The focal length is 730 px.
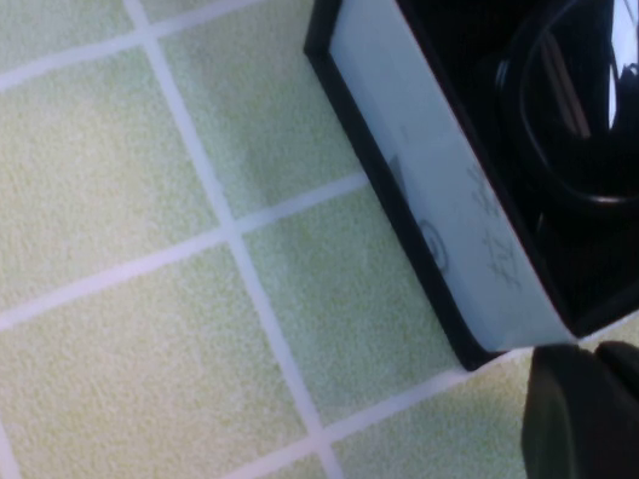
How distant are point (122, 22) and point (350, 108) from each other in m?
0.046

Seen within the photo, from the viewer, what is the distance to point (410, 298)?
132mm

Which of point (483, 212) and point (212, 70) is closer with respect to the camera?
point (483, 212)

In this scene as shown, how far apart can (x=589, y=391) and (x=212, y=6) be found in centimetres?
9.6

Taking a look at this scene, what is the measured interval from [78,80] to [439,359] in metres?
0.083

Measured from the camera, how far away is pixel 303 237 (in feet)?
0.434

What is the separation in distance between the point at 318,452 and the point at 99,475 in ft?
0.119

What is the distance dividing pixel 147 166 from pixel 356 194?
1.52 inches

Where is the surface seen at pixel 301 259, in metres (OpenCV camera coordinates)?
(-0.003, 0.004, 0.131)

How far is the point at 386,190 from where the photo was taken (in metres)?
0.133

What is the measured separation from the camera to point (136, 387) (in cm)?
12.4

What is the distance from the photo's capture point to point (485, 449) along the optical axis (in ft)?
0.417

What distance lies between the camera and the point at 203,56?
0.453 feet

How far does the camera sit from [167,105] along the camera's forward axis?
0.135 m

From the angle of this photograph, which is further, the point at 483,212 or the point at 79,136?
the point at 79,136

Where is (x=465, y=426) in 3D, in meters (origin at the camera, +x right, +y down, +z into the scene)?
(0.025, 0.033, 0.128)

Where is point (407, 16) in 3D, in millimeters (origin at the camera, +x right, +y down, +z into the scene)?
(12, -31, 101)

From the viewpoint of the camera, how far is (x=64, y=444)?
0.121 meters

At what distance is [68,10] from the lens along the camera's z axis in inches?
5.42

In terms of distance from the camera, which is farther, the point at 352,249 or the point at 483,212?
the point at 352,249
